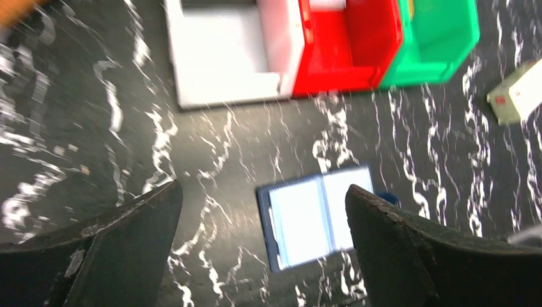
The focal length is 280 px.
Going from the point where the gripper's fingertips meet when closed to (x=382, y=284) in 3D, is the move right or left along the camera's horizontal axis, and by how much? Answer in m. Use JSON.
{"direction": "right", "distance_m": 0.046}

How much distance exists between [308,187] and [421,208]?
0.631ft

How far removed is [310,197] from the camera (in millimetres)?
340

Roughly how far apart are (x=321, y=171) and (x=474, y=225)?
0.294 meters

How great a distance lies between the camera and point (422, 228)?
8.7 cm

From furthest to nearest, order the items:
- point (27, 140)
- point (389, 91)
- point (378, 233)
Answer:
1. point (389, 91)
2. point (27, 140)
3. point (378, 233)

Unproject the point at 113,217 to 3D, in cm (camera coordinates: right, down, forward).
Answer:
(-5.3, 2.1, 9.5)

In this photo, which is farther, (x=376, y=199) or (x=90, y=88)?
(x=90, y=88)

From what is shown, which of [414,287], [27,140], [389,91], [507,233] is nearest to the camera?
[414,287]

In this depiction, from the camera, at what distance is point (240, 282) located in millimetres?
317

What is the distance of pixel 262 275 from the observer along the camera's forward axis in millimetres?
326

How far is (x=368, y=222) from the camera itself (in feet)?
0.380

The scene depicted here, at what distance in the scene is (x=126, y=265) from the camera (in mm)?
92

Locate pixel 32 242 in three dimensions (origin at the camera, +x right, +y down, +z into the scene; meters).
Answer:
(-0.062, 0.023, 0.073)

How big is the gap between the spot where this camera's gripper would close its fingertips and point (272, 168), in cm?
18.3

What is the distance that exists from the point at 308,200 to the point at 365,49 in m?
0.200

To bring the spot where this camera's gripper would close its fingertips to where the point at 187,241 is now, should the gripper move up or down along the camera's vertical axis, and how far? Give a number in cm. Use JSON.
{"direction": "down", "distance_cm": 7.5}

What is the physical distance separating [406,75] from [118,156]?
353mm

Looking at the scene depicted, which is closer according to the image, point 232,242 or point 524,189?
point 232,242

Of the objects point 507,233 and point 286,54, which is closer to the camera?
point 286,54

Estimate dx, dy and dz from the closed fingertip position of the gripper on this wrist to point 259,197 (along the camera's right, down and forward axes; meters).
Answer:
(-0.005, 0.030, 0.174)

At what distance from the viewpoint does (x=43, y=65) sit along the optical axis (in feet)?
0.857

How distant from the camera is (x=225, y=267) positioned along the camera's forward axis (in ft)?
1.025

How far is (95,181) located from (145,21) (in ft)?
0.572

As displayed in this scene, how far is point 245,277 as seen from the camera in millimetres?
320

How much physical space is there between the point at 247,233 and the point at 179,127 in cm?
14.2

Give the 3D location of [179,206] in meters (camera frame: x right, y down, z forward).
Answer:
(-0.047, 0.028, 0.151)
